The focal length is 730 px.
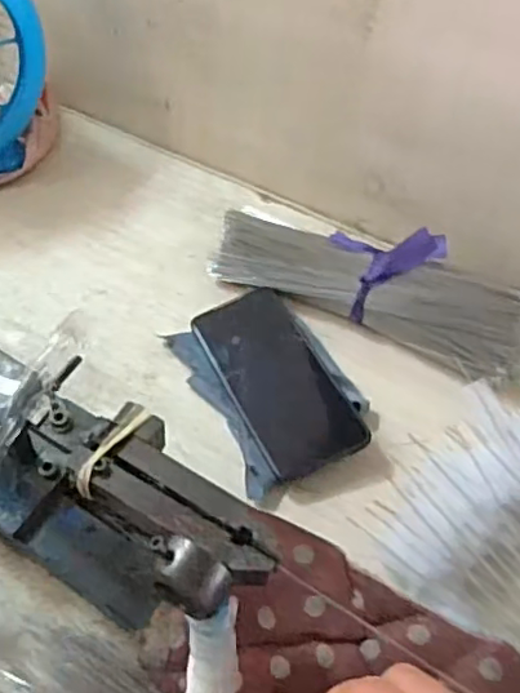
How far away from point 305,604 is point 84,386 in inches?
9.74

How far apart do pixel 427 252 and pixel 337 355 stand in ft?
0.356

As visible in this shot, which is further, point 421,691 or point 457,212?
point 457,212

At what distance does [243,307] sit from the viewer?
62.3 centimetres

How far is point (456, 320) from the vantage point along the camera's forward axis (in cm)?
60.6

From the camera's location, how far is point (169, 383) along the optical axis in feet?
1.962

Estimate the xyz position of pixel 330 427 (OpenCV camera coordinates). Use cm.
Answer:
(4.9, 6.1, 58.0)

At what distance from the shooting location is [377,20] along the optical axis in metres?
0.556

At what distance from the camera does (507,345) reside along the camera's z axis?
0.593 m

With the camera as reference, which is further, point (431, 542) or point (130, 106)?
point (130, 106)

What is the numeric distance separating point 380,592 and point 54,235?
1.421 feet

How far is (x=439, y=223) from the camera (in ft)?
2.138

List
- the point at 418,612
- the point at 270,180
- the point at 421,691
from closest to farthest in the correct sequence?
the point at 421,691 < the point at 418,612 < the point at 270,180

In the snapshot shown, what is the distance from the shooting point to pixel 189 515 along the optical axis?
36.8 centimetres

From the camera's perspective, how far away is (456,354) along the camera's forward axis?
606 mm

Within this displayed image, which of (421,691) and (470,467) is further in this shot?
(470,467)

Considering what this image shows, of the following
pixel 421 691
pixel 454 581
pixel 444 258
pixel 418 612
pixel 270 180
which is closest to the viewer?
pixel 421 691

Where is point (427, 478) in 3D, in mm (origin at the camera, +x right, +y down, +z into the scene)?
(108, 88, 530)

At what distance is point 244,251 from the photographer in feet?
2.114

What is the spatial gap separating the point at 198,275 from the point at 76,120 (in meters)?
0.249

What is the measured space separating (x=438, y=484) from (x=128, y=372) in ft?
0.815

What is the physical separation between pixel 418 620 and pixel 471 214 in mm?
327

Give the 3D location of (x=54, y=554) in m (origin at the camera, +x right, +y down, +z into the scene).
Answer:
(-0.138, 0.138, 0.474)
